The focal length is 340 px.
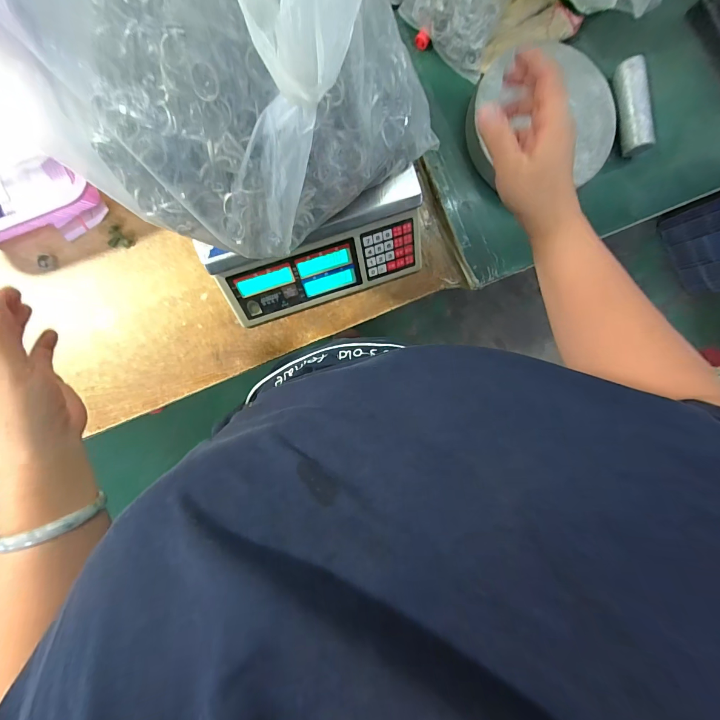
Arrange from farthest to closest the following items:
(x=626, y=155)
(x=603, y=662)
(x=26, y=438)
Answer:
(x=626, y=155), (x=26, y=438), (x=603, y=662)

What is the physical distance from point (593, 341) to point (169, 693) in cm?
34.6

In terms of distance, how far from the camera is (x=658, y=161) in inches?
20.31

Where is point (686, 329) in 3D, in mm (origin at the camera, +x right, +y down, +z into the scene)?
(1249, -117, 1285)

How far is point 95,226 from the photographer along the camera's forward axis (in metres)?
0.472

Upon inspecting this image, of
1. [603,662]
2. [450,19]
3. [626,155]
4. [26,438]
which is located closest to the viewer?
[603,662]

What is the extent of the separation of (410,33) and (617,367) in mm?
529

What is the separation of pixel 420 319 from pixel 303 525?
1.120 meters

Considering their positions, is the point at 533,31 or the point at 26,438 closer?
the point at 26,438

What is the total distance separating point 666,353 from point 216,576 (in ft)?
1.110

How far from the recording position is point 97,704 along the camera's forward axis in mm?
104

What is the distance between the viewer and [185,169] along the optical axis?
275 mm

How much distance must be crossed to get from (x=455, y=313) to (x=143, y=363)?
105.5 cm

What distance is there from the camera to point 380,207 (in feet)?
1.376

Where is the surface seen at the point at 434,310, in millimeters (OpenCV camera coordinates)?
(265, -176, 1199)

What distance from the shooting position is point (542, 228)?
28.6 cm

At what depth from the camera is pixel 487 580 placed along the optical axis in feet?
0.363

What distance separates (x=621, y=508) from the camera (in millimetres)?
117

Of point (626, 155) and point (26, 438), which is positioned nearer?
point (26, 438)

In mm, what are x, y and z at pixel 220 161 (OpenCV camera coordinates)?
(-105, -150, 254)

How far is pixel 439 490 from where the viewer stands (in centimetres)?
13.0

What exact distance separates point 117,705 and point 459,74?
692mm
